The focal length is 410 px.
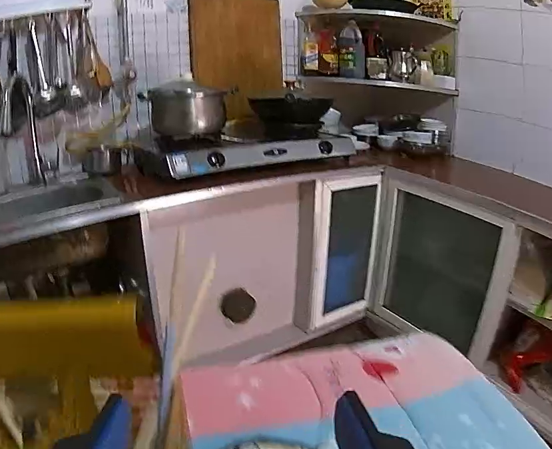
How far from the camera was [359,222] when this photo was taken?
5.005 ft

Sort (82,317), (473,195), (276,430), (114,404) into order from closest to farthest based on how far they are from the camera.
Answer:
(114,404) < (82,317) < (276,430) < (473,195)

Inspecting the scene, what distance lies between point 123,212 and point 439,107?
155.4 cm

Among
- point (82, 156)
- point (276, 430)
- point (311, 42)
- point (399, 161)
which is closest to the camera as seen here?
point (276, 430)

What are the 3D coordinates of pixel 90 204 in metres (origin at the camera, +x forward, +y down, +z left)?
(1.005, -0.065, 0.484)

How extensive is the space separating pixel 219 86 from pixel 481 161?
3.977 feet

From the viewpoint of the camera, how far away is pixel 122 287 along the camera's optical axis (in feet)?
4.471

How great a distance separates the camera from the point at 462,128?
178.8 centimetres

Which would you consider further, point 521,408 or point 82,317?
point 521,408

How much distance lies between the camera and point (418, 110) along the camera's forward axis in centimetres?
193.0

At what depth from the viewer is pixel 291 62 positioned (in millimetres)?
1840

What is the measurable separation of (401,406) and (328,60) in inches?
69.10

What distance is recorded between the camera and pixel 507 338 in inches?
51.41

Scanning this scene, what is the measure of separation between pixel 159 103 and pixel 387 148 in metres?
1.056

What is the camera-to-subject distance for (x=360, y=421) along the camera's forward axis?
95mm

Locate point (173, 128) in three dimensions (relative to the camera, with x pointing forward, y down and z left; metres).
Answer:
(1.239, -0.306, 0.312)

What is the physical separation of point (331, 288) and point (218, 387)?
1.221 m

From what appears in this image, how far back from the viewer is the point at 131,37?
4.563 feet

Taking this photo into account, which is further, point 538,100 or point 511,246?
point 538,100

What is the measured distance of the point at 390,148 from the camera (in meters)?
1.813

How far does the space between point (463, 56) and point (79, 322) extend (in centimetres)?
197.3

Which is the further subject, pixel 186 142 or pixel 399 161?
pixel 399 161

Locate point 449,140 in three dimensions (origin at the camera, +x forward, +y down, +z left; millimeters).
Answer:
(1823, -423, -828)
